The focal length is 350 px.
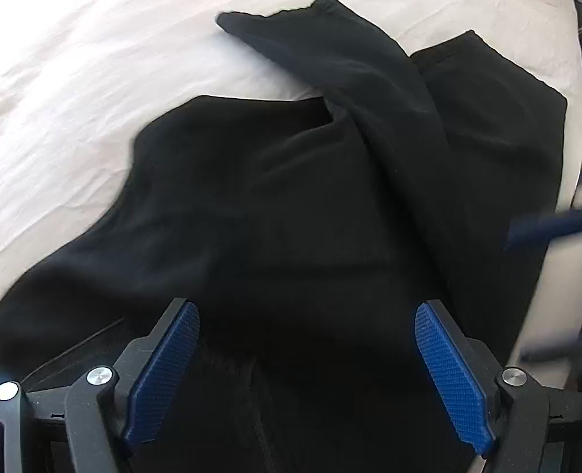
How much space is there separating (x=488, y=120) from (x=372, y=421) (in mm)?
289

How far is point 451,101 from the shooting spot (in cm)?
29.8

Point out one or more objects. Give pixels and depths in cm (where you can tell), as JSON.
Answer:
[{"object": "bed", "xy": [30, 83], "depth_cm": 27.6}, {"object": "pants", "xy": [294, 209]}]

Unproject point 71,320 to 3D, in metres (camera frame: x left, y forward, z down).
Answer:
(0.116, 0.157, 0.045)

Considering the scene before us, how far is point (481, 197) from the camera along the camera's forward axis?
0.237 m

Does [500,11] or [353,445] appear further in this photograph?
[500,11]

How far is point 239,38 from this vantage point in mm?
328

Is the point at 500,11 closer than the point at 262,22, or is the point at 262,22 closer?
the point at 262,22

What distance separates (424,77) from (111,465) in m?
0.375

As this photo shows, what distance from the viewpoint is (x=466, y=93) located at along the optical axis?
31.1 centimetres

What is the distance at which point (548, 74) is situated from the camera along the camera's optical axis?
0.402 metres

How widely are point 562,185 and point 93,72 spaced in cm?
48.2

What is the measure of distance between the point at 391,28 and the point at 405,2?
0.132 meters

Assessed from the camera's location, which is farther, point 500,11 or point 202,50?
point 500,11

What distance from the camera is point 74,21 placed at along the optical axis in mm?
349

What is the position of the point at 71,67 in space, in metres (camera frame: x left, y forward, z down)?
(0.237, 0.290, -0.173)

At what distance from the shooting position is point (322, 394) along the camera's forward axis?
0.156 metres

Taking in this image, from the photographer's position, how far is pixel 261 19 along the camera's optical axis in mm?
325
